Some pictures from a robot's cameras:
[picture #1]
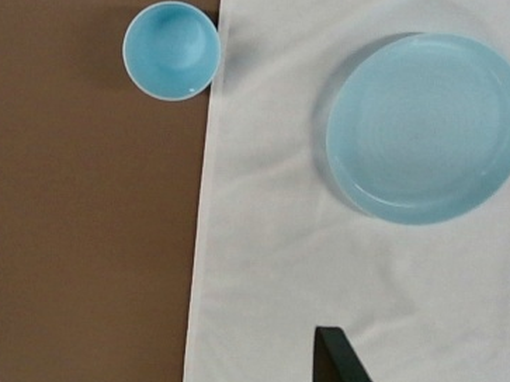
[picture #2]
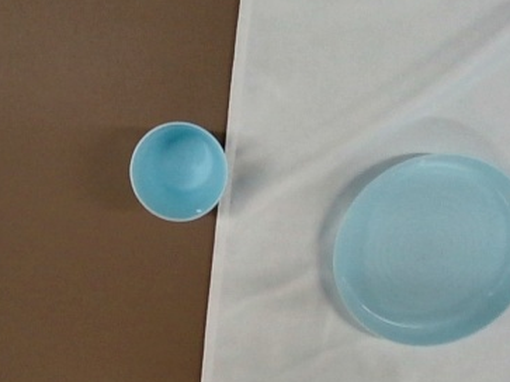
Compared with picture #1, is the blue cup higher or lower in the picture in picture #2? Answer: Lower
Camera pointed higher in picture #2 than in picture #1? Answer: Yes
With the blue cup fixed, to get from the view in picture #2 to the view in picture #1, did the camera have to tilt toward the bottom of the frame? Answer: Yes
